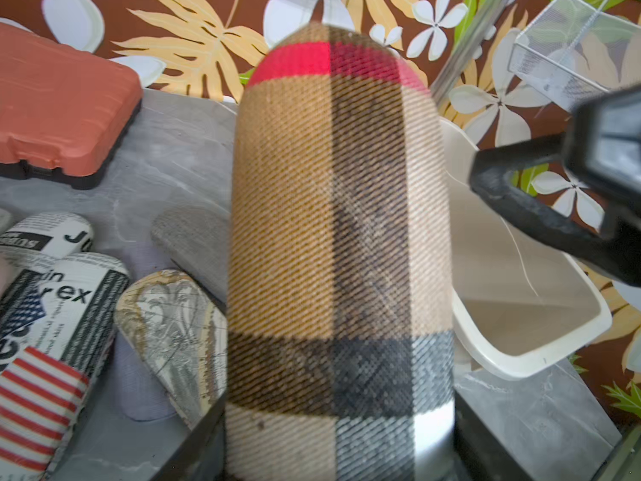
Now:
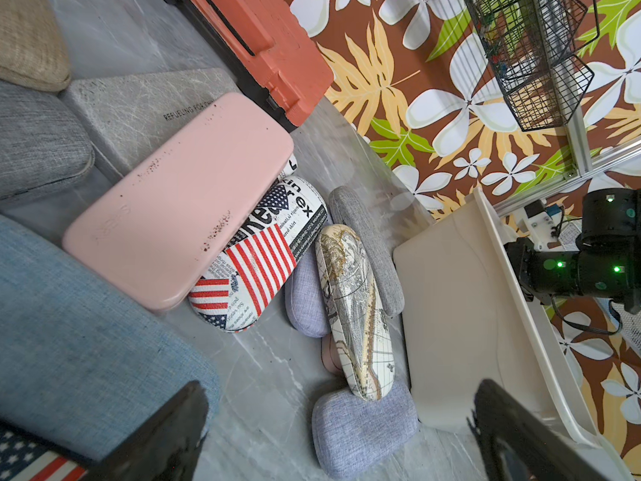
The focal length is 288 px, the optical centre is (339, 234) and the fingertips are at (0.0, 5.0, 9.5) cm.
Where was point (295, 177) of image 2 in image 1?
[63, 260]
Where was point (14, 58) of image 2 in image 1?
out of view
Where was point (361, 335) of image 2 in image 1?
[196, 403]
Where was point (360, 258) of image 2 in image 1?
[175, 306]
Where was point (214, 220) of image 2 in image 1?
out of view
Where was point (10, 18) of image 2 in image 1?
out of view
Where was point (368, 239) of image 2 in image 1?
[206, 260]
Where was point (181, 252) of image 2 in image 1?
out of view
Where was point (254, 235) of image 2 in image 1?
out of view
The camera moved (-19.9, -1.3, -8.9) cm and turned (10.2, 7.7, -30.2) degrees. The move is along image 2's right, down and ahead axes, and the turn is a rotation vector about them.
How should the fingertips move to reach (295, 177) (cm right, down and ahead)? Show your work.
In image 1: (63, 260)
Lens distortion: small
Without the rotation = (63, 260) rotated by (-10.2, -7.7, 30.2) degrees = (-1, 143)
Parallax in x = -1 - 295 = -296 px
Pixels from centre = -1 - 339 = -340 px
Depth = (focal length · move right - pixels from centre · move ahead) / parallax = (288 · (-19.9) - (-340) · (-8.9)) / (-296) = (-5731.2 - 3026) / (-296) = -8757.2 / (-296) = 29.6 cm
Right of the camera ≈ -4.5 cm
Down from the camera ≈ -5.5 cm
From the fingertips = (right, down, depth) - fingertips = (-4.5, -5.5, 29.6) - (0.0, 5.0, 9.5) = (-4.5, -10.5, 20.1) cm
Between the fingers? no
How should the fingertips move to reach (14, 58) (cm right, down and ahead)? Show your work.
In image 1: out of view, so can't triangulate
Depth ≈ 14.4 cm
Right of the camera ≈ -16.3 cm
Down from the camera ≈ -8.3 cm
From the fingertips = (right, down, depth) - fingertips = (-16.3, -8.3, 14.4) - (0.0, 5.0, 9.5) = (-16.3, -13.3, 4.9) cm
Between the fingers? no
